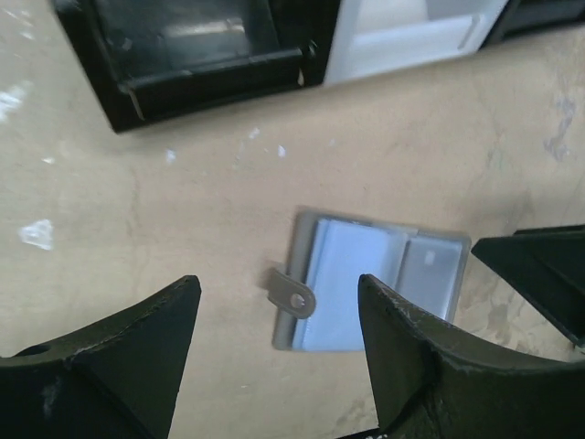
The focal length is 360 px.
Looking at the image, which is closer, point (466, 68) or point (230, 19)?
point (230, 19)

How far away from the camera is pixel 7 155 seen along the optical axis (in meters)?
0.188

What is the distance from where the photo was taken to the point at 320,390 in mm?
279

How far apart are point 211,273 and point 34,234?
0.102 meters

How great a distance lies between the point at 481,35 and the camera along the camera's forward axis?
0.763 feet

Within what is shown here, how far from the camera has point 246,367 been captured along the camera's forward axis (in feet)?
0.835

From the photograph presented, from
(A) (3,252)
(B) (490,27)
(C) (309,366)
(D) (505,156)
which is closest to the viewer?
(A) (3,252)

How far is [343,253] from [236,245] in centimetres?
7.7

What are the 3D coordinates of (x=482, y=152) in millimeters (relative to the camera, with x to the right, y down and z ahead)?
(158, -60, 300)

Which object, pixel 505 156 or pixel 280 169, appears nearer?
pixel 280 169

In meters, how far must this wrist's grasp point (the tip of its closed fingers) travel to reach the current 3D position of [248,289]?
0.103

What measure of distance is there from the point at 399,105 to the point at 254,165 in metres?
0.121

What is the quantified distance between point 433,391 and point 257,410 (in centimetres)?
22.7

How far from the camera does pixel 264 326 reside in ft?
0.835

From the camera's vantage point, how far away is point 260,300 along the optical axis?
25.0 cm

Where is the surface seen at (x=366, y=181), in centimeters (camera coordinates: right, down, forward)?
(5.2, -3.1, 26.6)

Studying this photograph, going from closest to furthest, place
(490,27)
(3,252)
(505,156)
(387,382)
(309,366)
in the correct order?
1. (387,382)
2. (3,252)
3. (490,27)
4. (309,366)
5. (505,156)

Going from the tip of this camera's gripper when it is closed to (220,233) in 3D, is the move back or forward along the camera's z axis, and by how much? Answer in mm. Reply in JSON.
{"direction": "forward", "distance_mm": 86}

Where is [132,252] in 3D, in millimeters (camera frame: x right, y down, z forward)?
(-101, 18, 217)

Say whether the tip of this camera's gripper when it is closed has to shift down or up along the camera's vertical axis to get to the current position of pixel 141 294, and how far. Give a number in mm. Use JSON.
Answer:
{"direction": "down", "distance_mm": 20}

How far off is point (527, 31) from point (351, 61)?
0.489 feet

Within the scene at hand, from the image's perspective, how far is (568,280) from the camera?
0.197 m

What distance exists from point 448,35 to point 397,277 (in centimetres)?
17.2

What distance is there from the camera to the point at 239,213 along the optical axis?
0.236 metres

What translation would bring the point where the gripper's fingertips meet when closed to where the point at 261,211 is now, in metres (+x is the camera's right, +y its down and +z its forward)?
(-0.016, -0.032, 0.093)

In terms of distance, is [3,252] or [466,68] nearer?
[3,252]

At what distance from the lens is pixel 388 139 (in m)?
0.267
